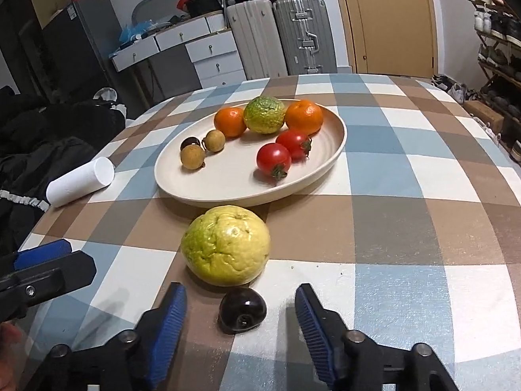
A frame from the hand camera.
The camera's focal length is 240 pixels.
Prompt: Compare the true physical dimensions of the yellow-green guava at pixel column 226, row 246 and the small dark glossy plum at pixel column 242, row 310. Which is smaller?
Response: small dark glossy plum

Prompt: relative to the small dark glossy plum at pixel column 242, row 310, is the yellow-green guava at pixel column 226, row 246 down or up in the photo
Response: up

